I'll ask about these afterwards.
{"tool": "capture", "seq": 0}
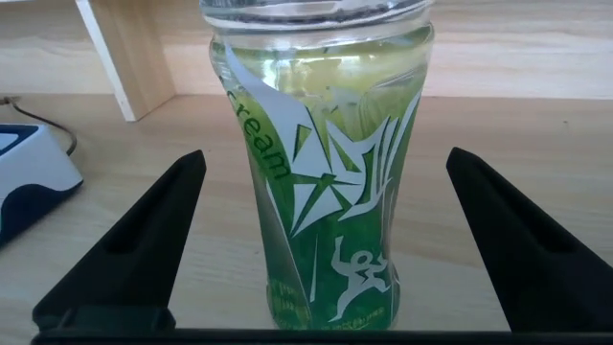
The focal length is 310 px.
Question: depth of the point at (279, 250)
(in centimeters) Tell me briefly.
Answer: Roughly 11.7 centimeters.

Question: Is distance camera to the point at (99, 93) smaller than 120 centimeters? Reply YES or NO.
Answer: YES

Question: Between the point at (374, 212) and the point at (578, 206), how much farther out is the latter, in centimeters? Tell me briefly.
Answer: Something like 12.8 centimeters.

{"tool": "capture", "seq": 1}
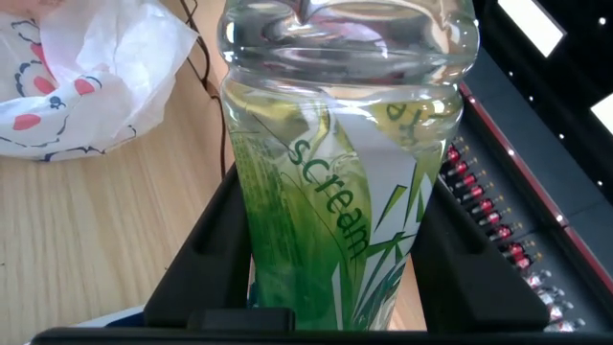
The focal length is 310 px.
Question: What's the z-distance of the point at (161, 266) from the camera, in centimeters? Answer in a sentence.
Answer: That's 19.6 centimeters.

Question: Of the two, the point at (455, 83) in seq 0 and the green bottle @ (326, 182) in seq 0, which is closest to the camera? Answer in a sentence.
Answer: The closer one is the green bottle @ (326, 182) in seq 0.

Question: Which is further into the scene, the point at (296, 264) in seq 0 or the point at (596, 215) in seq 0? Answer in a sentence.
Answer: The point at (596, 215) in seq 0, it's more distant.

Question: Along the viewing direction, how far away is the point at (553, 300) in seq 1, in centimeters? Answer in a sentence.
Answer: I'd estimate 171.9 centimeters.

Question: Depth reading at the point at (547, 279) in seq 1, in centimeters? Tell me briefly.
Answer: Approximately 175.6 centimeters.

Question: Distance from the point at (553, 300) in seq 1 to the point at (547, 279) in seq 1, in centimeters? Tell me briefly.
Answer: Around 11.0 centimeters, point to point.

